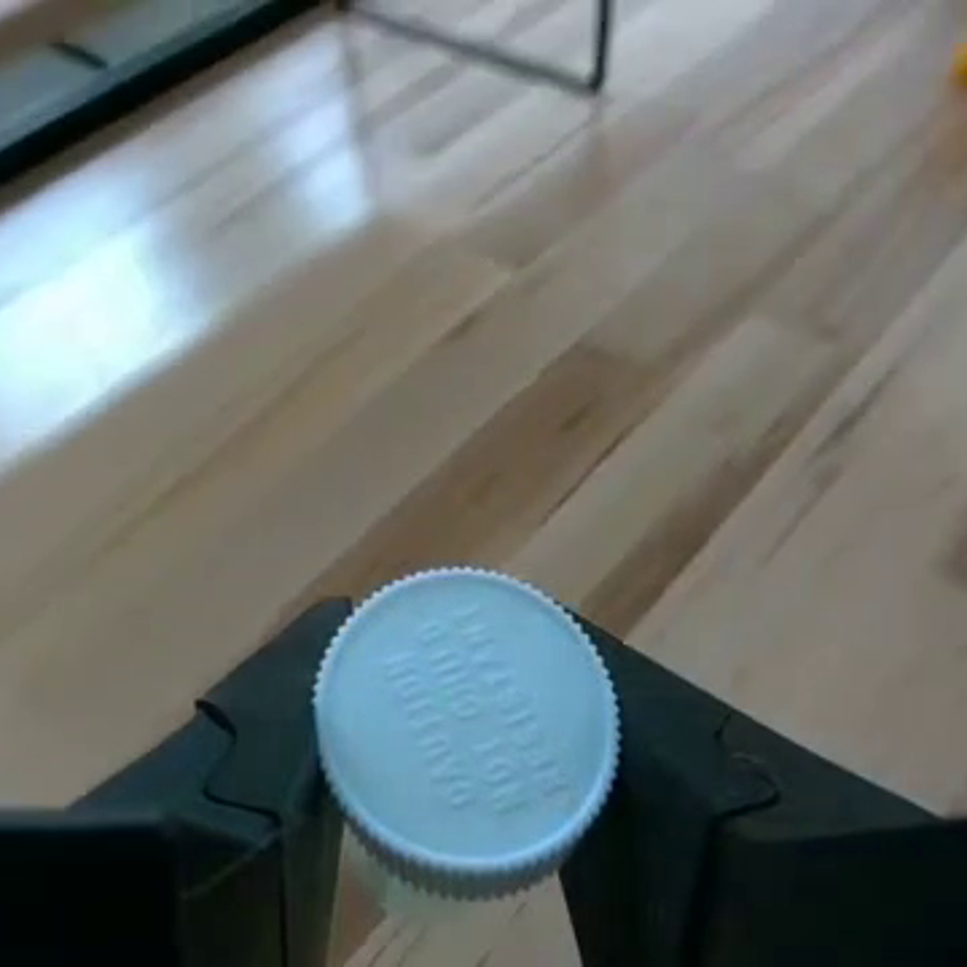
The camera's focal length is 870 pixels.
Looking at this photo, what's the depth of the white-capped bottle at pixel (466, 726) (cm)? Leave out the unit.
7.2
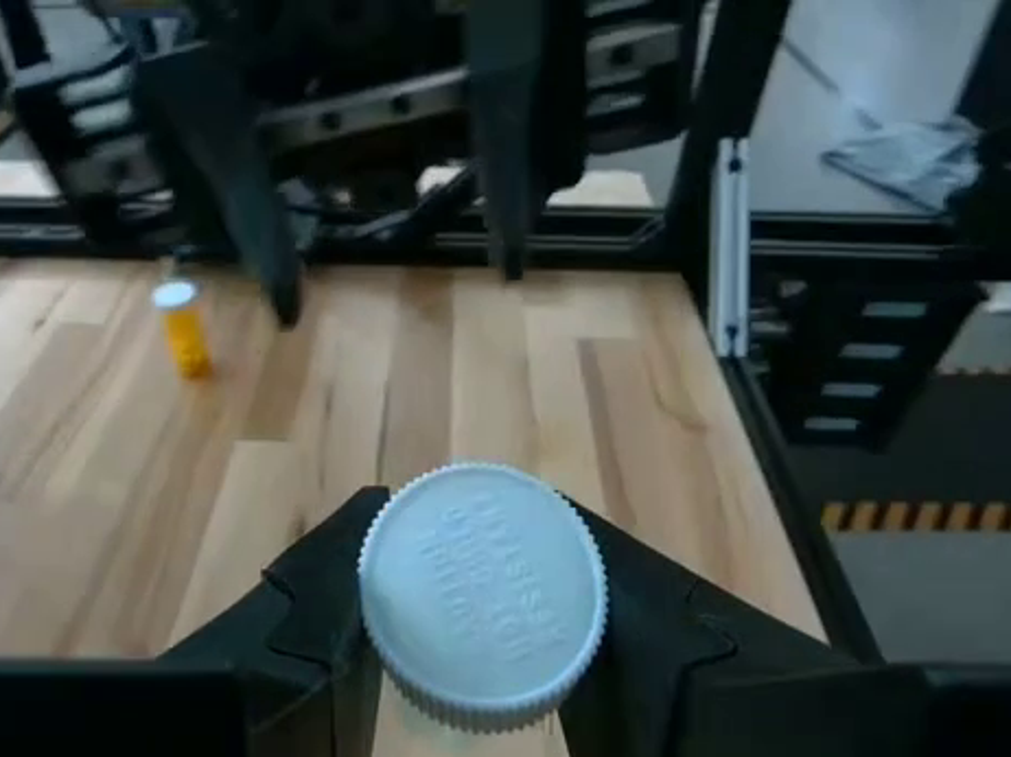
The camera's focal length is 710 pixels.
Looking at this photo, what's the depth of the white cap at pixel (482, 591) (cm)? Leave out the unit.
7.2
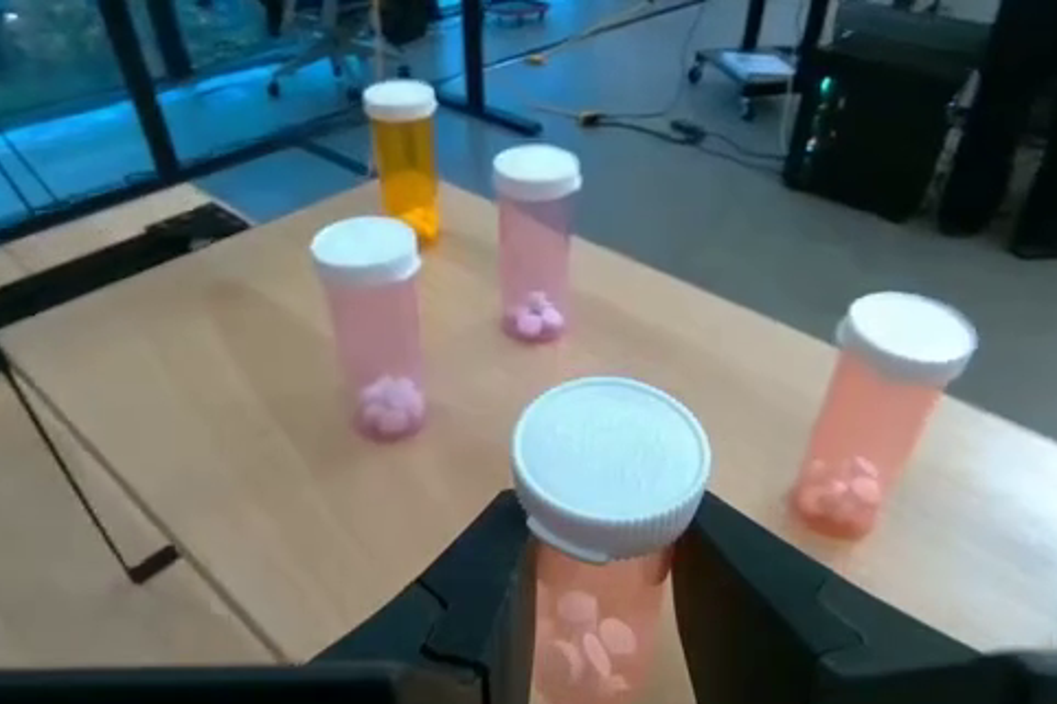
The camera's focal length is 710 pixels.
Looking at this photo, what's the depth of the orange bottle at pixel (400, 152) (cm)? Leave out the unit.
27.4
